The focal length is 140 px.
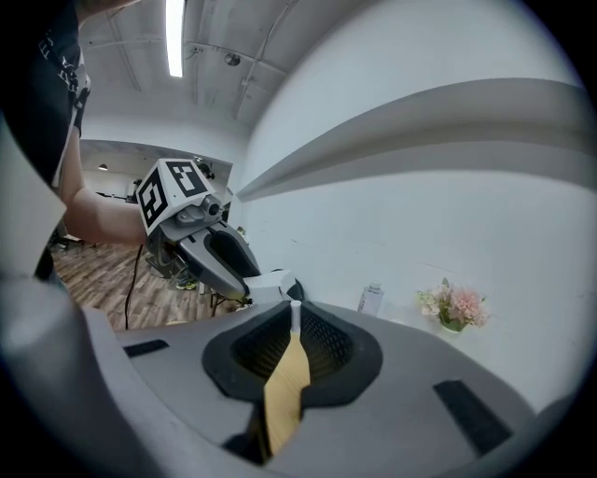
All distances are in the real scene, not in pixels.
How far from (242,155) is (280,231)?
100.74 inches

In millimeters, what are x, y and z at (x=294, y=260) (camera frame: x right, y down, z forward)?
(-24, 165, 866)

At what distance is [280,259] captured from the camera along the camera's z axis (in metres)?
1.025

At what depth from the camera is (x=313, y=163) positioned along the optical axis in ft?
2.638

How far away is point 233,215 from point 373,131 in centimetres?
287.8

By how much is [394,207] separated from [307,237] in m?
0.474

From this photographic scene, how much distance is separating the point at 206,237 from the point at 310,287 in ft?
2.081

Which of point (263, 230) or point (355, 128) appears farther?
point (263, 230)

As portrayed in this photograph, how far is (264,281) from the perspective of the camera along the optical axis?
17.1cm

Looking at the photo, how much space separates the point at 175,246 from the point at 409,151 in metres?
0.649

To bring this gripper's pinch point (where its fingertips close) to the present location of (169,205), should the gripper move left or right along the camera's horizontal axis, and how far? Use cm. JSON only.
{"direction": "left", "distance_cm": 12.8}

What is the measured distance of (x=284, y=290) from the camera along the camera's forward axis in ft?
0.523

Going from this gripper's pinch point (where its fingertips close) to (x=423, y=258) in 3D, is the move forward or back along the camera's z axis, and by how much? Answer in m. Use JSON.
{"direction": "forward", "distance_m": 0.213}

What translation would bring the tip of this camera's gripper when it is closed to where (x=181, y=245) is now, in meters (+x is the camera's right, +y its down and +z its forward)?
(-0.123, -0.041, 0.024)

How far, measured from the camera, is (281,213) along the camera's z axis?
3.658 ft

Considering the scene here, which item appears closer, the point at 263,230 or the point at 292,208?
the point at 292,208

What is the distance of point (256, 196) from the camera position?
6.130ft

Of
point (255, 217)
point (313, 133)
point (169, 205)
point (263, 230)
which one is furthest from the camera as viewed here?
point (255, 217)

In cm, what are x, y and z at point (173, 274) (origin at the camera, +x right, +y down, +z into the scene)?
(-18.8, 6.0, 16.8)

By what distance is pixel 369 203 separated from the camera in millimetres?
491

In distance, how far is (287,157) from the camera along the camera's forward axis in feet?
2.589

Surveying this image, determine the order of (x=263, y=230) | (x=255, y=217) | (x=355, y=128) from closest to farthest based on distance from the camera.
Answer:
1. (x=355, y=128)
2. (x=263, y=230)
3. (x=255, y=217)

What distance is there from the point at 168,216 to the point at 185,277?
201.1cm

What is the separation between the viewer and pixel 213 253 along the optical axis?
0.514 ft

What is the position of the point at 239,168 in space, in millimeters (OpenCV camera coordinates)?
(-1249, -1404, 2706)

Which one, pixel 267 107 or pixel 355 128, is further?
pixel 267 107

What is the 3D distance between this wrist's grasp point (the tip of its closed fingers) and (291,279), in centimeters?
8.3
